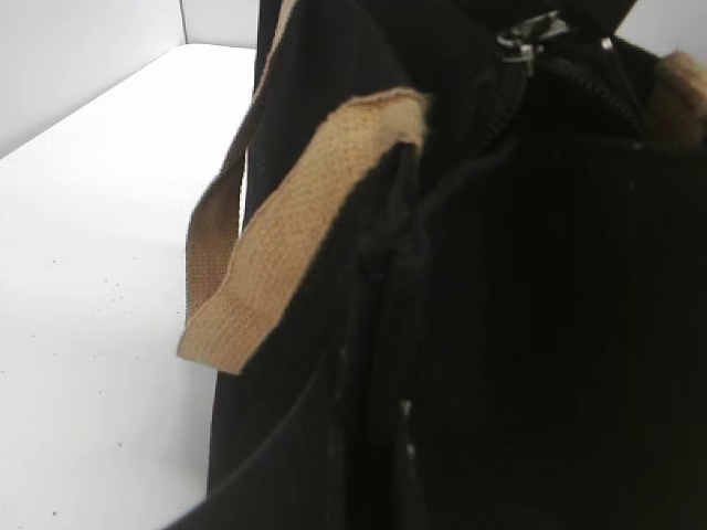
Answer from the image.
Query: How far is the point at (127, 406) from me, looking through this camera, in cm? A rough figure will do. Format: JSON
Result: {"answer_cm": 28}
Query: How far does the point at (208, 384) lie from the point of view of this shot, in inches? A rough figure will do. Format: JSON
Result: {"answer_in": 11}
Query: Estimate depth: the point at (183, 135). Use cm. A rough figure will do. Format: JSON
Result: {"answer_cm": 54}
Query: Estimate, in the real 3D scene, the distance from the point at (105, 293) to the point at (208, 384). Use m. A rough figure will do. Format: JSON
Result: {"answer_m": 0.11}
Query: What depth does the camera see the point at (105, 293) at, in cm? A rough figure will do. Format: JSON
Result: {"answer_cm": 35}
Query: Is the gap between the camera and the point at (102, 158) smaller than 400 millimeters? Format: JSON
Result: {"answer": false}
